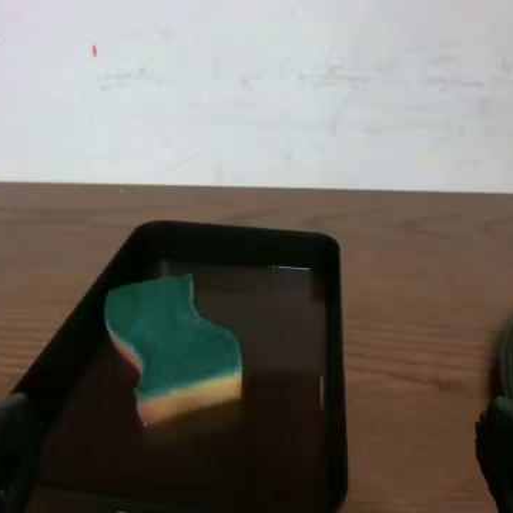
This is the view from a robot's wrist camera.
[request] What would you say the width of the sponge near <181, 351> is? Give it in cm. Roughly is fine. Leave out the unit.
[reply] 7
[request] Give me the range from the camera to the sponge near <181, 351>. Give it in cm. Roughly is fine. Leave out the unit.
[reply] 31
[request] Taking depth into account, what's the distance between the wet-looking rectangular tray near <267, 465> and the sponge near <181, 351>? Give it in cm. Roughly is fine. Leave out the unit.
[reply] 9
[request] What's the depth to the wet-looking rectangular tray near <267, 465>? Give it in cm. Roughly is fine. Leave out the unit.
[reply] 27
